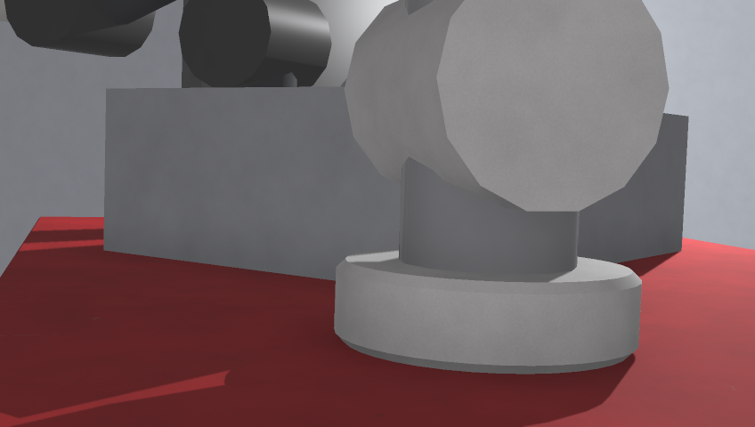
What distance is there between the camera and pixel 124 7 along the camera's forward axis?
101.2 cm

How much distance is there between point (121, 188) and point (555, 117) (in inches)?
17.24

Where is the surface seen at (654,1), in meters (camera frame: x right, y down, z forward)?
(0.988, -0.757, 3.628)

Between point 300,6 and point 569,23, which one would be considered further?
point 300,6

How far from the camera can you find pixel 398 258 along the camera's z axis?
0.451 meters

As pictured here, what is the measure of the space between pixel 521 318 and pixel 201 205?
0.365m

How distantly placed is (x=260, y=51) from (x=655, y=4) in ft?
9.787

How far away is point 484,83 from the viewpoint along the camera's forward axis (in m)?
0.378

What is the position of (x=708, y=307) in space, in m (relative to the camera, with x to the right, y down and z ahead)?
(0.186, 0.053, 0.573)

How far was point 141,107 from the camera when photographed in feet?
2.394

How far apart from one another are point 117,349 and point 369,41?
0.172 meters

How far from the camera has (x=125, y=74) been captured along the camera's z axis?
3744 mm

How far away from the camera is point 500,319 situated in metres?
0.380

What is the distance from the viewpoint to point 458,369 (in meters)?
0.386

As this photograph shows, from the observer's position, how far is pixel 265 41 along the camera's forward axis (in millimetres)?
917

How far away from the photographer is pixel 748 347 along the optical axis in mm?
455

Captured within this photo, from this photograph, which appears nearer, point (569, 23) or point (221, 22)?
point (569, 23)

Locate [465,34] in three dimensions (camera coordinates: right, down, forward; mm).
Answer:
(32, -66, 374)

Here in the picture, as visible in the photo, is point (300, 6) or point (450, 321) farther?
point (300, 6)

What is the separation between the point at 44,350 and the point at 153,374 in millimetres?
62

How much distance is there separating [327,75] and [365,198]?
1983 mm
